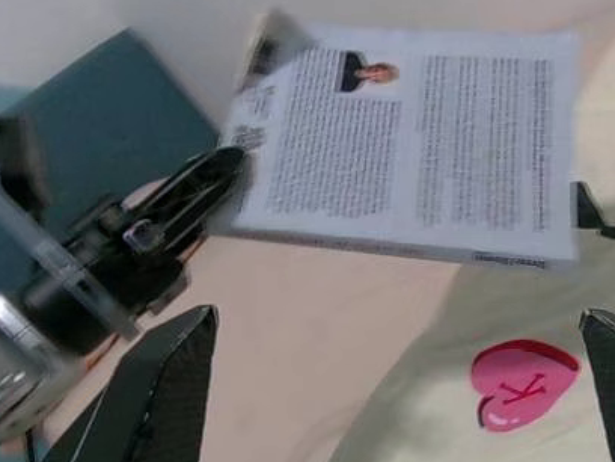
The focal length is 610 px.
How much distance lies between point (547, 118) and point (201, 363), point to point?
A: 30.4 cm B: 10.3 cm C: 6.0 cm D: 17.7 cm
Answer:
A
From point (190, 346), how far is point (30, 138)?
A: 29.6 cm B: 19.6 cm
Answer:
A
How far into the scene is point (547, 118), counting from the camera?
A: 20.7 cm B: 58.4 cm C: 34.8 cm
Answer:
C
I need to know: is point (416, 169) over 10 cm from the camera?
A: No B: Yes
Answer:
B
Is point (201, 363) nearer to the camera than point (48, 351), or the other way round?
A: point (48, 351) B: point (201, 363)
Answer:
B
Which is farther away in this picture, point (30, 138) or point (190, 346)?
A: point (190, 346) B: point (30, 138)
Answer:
B
